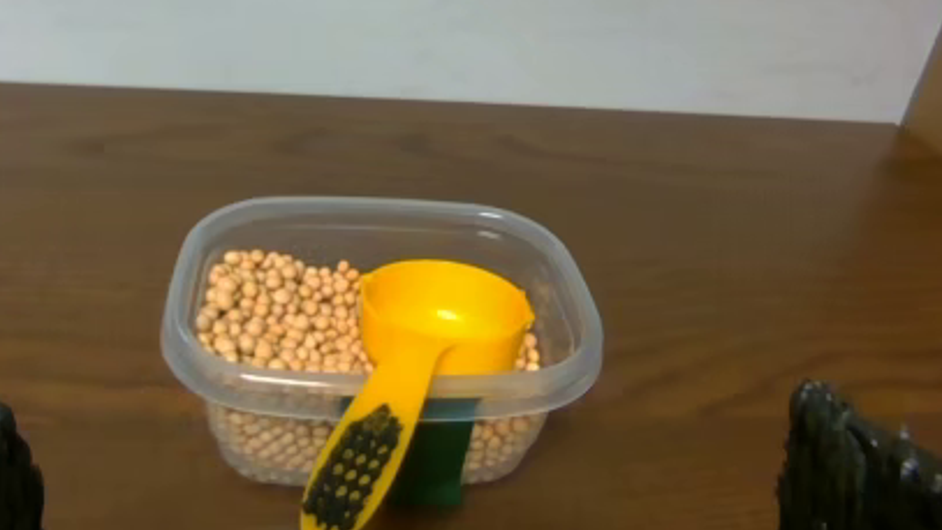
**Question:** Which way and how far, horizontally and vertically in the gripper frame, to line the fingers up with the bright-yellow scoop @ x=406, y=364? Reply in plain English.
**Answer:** It's 0.1 inches to the right and 3.0 inches down in the gripper's frame.

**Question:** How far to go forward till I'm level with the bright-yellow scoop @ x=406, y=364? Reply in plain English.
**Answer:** Around 5.2 inches to go.

